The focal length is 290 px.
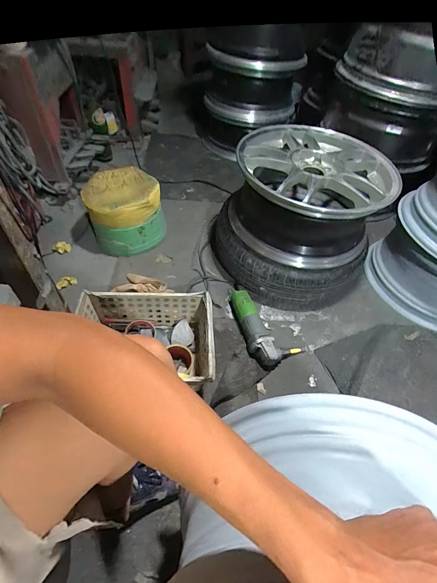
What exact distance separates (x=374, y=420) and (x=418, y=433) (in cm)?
5.0

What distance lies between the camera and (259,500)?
0.177 metres

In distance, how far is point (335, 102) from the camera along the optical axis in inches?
43.20

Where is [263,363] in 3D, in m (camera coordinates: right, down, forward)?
(0.121, 0.193, 0.775)

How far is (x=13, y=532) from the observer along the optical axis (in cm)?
28.8

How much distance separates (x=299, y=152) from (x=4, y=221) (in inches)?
30.20

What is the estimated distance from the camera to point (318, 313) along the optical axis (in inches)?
36.52

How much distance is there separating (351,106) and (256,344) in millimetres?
895

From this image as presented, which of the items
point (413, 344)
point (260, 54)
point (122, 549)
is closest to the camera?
point (122, 549)

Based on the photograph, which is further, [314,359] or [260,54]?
[260,54]

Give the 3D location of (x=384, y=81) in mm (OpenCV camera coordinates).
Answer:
(527, -667, 912)

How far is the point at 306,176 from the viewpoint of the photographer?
0.787m

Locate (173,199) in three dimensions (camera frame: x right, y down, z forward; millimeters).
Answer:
(-200, -411, 1284)

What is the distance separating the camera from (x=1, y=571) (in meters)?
0.279

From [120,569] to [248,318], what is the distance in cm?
58.4

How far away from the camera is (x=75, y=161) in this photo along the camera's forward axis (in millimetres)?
1274

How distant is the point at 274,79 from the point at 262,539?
1588mm

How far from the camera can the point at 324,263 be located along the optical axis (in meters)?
0.853

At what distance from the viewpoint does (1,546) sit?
0.924 feet

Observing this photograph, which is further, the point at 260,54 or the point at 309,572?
the point at 260,54

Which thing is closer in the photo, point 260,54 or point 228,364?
point 228,364

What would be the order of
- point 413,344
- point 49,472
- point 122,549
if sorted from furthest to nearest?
point 413,344 → point 122,549 → point 49,472

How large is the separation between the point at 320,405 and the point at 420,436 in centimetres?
11.3
